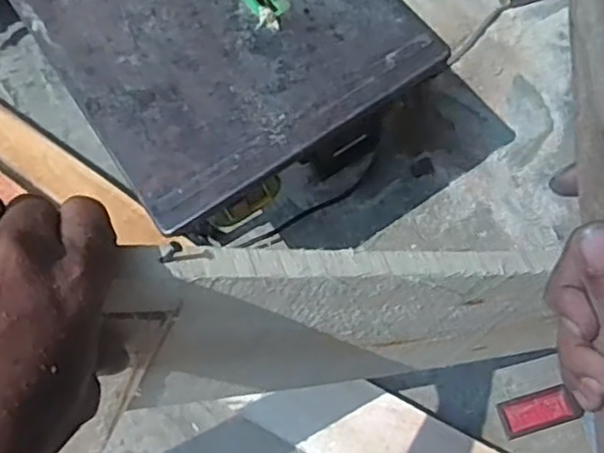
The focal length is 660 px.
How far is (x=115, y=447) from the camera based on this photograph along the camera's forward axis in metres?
0.780

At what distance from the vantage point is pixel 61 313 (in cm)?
26.5

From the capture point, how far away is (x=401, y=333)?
45.9 centimetres

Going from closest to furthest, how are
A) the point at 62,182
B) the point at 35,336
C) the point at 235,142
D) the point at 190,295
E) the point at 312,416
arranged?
the point at 35,336
the point at 190,295
the point at 235,142
the point at 312,416
the point at 62,182

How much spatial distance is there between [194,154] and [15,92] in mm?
526

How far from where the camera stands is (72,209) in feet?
1.009

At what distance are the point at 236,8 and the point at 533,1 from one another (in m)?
0.458

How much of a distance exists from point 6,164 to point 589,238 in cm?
88.1

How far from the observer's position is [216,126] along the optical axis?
0.665 metres

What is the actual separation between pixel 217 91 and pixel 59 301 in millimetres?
446

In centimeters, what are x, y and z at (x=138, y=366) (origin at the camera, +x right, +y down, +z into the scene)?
(-8.8, 7.8, 38.0)

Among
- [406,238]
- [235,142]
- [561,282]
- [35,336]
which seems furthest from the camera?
[406,238]

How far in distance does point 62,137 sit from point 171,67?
1.159 feet

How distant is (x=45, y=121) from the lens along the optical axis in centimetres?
102.1

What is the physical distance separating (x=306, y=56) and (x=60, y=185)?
16.30 inches

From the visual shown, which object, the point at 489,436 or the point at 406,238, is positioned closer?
the point at 489,436

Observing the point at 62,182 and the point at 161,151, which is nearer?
the point at 161,151

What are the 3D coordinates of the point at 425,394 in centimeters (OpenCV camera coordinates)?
(14.3, 19.3, 73.7)

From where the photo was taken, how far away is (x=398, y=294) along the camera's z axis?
1.335 feet

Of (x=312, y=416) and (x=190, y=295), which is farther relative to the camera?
(x=312, y=416)

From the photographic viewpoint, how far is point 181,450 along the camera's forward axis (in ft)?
2.490

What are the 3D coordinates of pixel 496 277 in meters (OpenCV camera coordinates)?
(0.133, 0.035, 0.436)

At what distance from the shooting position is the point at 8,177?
0.961 metres
